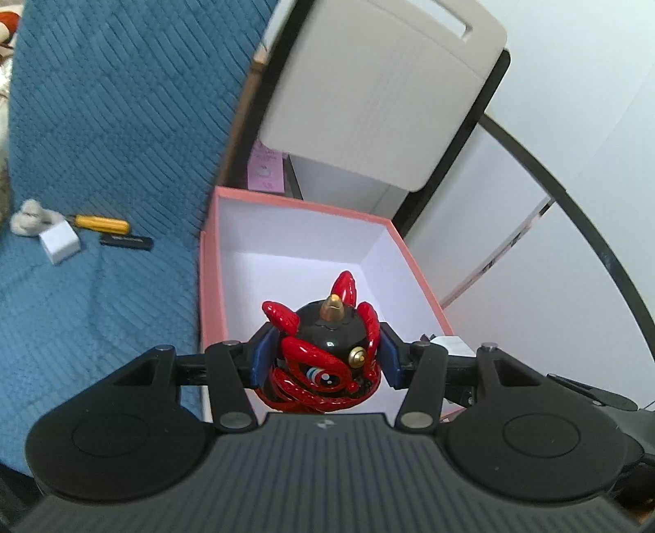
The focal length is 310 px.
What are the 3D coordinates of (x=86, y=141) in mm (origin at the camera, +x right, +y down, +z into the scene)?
(-313, -156, 283)

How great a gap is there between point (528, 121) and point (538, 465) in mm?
551

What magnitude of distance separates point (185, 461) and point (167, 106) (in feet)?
1.216

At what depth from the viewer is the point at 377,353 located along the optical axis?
13.7 centimetres

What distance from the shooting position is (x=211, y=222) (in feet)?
1.196

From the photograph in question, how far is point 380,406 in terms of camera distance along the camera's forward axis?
1.295ft

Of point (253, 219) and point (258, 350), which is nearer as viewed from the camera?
point (258, 350)

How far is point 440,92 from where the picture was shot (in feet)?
1.230

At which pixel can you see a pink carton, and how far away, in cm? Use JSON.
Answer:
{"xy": [266, 170], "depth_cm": 111.1}

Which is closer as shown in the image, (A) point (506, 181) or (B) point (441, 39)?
(B) point (441, 39)

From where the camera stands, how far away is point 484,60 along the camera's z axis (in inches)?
13.65

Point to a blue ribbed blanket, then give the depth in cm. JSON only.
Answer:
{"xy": [102, 144], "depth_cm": 29.5}

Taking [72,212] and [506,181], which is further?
[506,181]

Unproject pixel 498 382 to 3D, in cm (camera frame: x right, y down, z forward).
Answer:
(4.8, 3.4, 7.2)

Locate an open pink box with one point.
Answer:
(207,287)

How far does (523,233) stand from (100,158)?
2.052 ft

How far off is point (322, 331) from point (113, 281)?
350mm

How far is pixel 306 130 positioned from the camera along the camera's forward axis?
0.374 m

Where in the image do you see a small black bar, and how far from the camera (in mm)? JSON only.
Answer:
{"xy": [127, 242], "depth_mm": 378}

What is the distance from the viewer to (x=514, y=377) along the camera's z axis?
8.0 cm

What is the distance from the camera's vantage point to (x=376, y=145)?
419 mm
